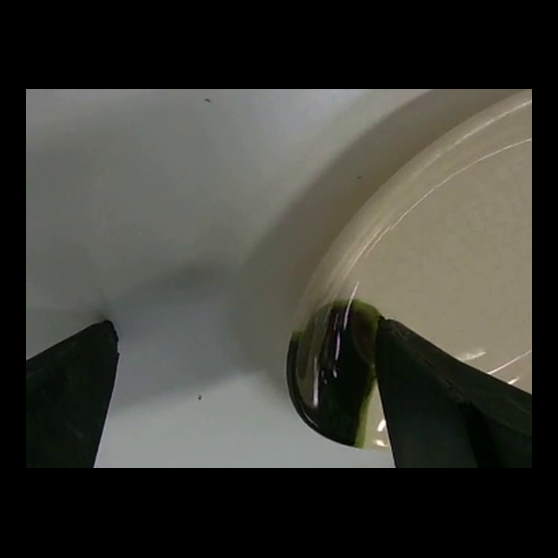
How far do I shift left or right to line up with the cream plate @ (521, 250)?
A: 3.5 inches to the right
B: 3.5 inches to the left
A
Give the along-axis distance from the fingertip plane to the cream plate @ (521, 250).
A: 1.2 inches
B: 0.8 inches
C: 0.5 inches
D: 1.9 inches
A
